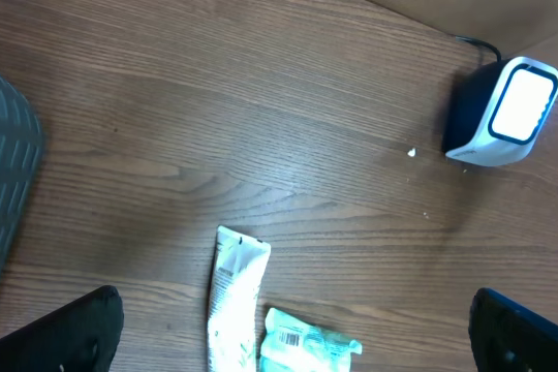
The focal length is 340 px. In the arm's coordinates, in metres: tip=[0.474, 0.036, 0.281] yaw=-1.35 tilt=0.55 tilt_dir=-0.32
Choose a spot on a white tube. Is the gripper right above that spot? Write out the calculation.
White tube: pixel (243, 252)
Where the gripper would land: (212, 218)
Offset right in the picture ≈ 0.027 m
Offset up in the picture ≈ -0.031 m
Picture right, in the arm's axes = (cos(yaw), sin(yaw)) = (cos(-1.35), sin(-1.35)) = (0.219, -0.976)
Picture up, in the arm's axes = (-sin(yaw), cos(yaw)) = (0.976, 0.219)
Move = offset right × picture right + offset up × picture up = 0.027 × (0.219, -0.976) + (-0.031) × (0.976, 0.219) = (-0.024, -0.033) m
Goal = tip + move = (0.474, 0.036) + (-0.024, -0.033) = (0.450, 0.003) m
Length of the move = √((-0.024)² + (-0.033)²) = 0.041 m
Lined up (within 0.02 m)? 0.041 ≥ 0.02, so no
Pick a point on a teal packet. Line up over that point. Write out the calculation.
Teal packet: pixel (303, 347)
Where the gripper would land: (212, 218)
Offset right in the picture ≈ 0.092 m
Offset up in the picture ≈ -0.137 m
Picture right, in the arm's axes = (cos(yaw), sin(yaw)) = (cos(-1.35), sin(-1.35)) = (0.219, -0.976)
Picture up, in the arm's axes = (-sin(yaw), cos(yaw)) = (0.976, 0.219)
Move = offset right × picture right + offset up × picture up = 0.092 × (0.219, -0.976) + (-0.137) × (0.976, 0.219) = (-0.114, -0.120) m
Goal = tip + move = (0.474, 0.036) + (-0.114, -0.120) = (0.360, -0.084) m
Length of the move = √((-0.114)² + (-0.120)²) = 0.166 m
Lined up to begin with (within 0.02 m)? 0.166 ≥ 0.02, so no
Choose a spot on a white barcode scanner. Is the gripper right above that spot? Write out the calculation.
White barcode scanner: pixel (502, 99)
Where the gripper would land: (212, 218)
Offset right in the picture ≈ 0.317 m
Offset up in the picture ≈ 0.138 m
Picture right, in the arm's axes = (cos(yaw), sin(yaw)) = (cos(-1.35), sin(-1.35)) = (0.219, -0.976)
Picture up, in the arm's axes = (-sin(yaw), cos(yaw)) = (0.976, 0.219)
Move = offset right × picture right + offset up × picture up = 0.317 × (0.219, -0.976) + 0.138 × (0.976, 0.219) = (0.204, -0.279) m
Goal = tip + move = (0.474, 0.036) + (0.204, -0.279) = (0.678, -0.243) m
Length of the move = √(0.204² + (-0.279)²) = 0.346 m
Lined up (within 0.02 m)? 0.346 ≥ 0.02, so no
